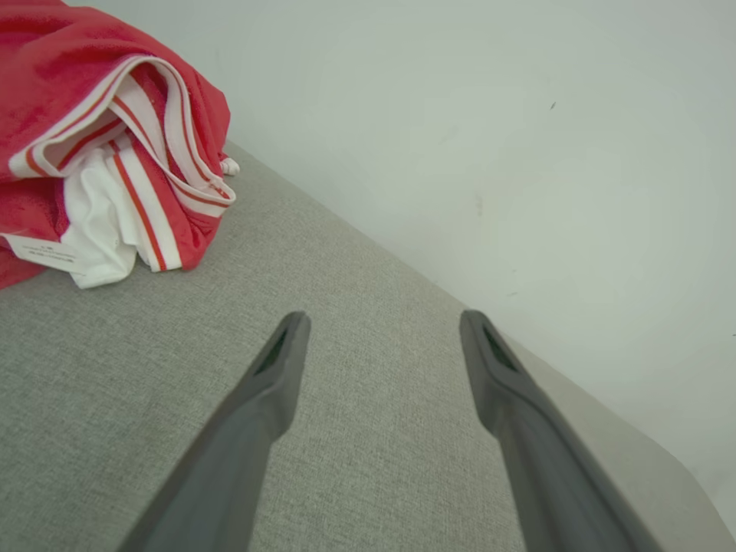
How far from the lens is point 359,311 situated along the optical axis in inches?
12.05

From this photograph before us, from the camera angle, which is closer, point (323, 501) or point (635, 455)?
point (323, 501)

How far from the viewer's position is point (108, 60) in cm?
19.0

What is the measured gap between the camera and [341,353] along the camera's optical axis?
258mm

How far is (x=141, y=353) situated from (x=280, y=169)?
1.540 ft

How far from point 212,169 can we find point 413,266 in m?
0.461

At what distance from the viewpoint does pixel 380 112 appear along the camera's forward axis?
0.548 m

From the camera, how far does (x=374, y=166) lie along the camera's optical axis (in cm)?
58.5

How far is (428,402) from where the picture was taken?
0.273 metres

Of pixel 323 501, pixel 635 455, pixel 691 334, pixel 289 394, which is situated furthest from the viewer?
pixel 691 334

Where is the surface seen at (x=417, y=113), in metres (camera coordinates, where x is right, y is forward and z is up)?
(0.071, 0.542, 0.232)

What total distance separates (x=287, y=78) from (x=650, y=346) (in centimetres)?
77.6

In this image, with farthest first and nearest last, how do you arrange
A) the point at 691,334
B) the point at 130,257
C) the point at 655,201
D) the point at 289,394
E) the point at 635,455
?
the point at 691,334
the point at 655,201
the point at 635,455
the point at 130,257
the point at 289,394

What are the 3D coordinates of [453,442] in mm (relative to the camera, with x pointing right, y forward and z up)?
(61, 258, -118)

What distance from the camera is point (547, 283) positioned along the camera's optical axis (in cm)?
64.3

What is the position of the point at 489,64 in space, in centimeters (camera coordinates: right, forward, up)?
(16.3, 50.3, 28.2)

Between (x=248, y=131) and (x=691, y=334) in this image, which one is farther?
(x=691, y=334)

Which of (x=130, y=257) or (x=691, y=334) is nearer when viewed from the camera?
(x=130, y=257)

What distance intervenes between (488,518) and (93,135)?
316 mm

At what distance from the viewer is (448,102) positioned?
0.531 meters

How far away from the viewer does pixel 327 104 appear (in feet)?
1.810

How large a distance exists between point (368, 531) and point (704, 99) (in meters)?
0.664

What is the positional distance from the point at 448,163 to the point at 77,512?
55.7 cm
